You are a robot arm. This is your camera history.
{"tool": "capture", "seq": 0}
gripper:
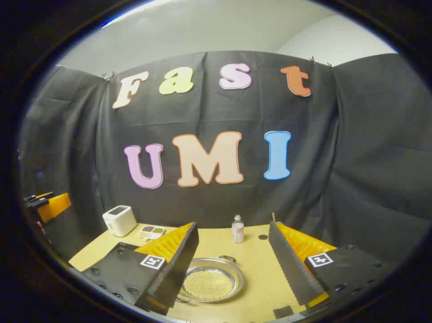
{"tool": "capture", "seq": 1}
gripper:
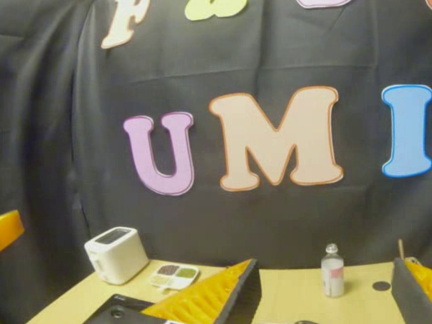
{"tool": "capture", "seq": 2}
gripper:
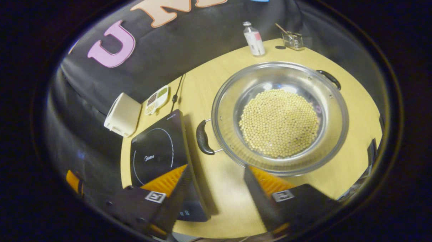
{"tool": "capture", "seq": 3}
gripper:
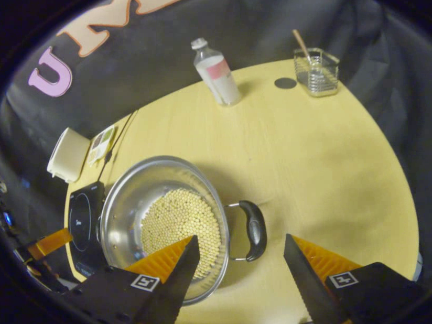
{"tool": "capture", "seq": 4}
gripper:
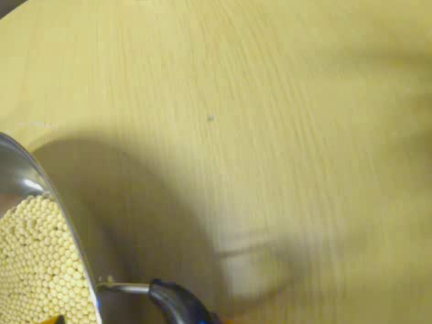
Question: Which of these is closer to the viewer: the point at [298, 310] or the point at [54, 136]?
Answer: The point at [298, 310]

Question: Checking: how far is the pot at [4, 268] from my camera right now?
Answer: 200mm

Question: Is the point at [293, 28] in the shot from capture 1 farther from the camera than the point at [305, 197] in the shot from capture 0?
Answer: No

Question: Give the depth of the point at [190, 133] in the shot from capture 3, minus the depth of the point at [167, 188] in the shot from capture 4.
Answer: 203mm

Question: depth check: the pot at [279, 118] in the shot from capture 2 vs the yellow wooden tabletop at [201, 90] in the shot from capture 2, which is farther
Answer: The yellow wooden tabletop

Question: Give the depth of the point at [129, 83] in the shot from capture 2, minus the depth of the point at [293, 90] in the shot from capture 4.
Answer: 305mm

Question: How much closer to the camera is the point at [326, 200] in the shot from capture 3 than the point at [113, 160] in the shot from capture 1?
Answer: 829mm

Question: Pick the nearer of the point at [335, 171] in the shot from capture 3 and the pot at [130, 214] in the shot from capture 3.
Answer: The point at [335, 171] in the shot from capture 3

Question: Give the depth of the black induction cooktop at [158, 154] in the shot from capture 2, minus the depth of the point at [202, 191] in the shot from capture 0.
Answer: -559mm

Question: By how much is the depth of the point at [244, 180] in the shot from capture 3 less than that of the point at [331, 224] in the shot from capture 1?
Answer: 510mm

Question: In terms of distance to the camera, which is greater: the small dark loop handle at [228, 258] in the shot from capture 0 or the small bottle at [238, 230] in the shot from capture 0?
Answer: The small bottle

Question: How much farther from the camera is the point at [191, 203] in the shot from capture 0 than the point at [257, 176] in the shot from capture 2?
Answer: 728mm

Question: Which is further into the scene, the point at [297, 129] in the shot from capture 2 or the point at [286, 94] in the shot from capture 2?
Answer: The point at [286, 94] in the shot from capture 2

